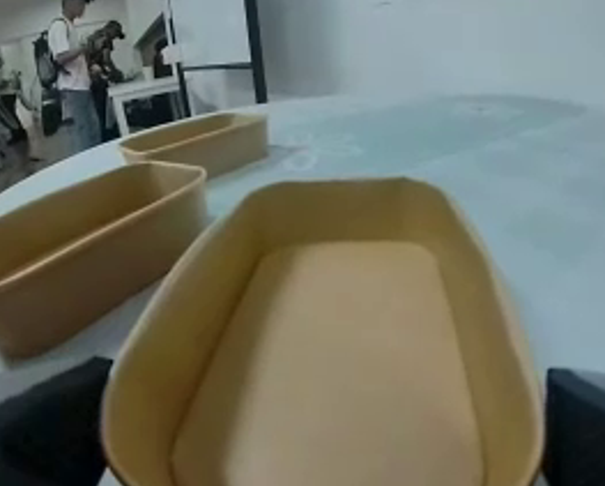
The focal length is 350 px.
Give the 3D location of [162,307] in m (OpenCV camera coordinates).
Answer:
(-0.052, 0.024, 0.125)

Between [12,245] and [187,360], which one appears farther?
[12,245]

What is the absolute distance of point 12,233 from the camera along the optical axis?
0.706ft

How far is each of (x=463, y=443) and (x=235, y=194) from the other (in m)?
0.27

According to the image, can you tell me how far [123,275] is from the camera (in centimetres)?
18.8

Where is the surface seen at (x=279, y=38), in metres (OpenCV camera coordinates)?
(-0.115, -0.933, 1.423)

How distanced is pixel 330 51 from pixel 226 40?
409 mm

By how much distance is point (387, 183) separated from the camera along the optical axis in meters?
0.18

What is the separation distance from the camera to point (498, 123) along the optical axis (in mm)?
457

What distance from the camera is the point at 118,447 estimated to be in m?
0.09

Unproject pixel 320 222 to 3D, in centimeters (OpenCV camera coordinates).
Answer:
(1.0, -1.1, 19.4)

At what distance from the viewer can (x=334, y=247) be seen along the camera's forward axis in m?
0.19

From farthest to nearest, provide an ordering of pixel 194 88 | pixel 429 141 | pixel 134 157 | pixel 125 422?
pixel 194 88 > pixel 429 141 > pixel 134 157 > pixel 125 422

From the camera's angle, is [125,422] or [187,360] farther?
[187,360]

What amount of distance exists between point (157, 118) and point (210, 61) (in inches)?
87.37

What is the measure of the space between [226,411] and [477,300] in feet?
0.35

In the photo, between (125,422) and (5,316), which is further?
(5,316)

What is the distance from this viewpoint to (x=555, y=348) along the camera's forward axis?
0.432 ft

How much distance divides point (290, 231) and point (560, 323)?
5.81 inches

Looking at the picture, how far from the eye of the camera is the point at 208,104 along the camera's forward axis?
2889mm

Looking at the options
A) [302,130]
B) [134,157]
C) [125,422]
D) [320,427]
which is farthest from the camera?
[302,130]

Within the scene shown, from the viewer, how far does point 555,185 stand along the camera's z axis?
0.26m

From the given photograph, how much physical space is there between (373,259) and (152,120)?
3.72 metres
